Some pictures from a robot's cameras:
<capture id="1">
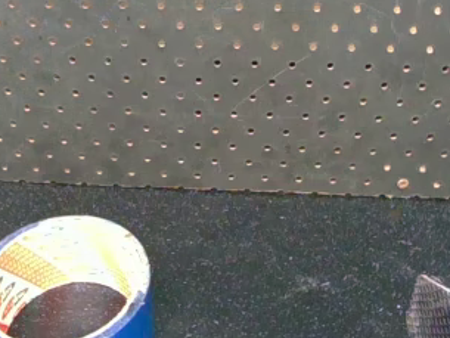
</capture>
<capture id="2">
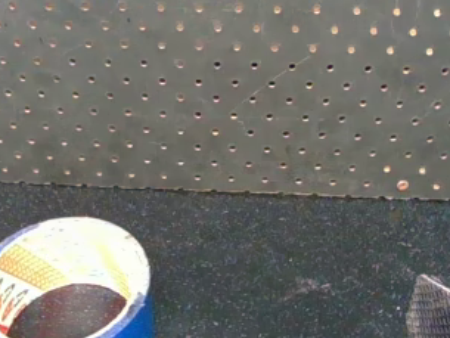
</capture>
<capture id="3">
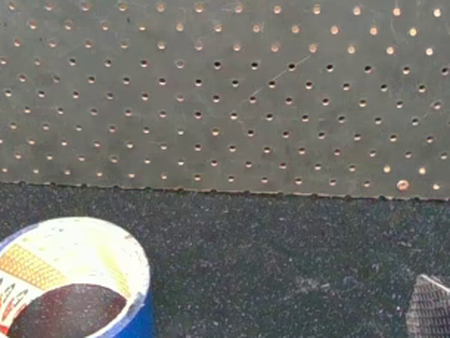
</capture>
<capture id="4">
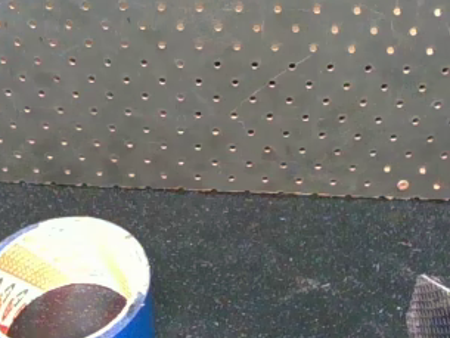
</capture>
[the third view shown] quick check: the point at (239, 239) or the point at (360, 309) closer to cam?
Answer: The point at (360, 309)
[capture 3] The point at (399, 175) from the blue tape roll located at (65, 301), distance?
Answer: About 250 millimeters
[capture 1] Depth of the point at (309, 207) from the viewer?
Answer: About 370 millimeters
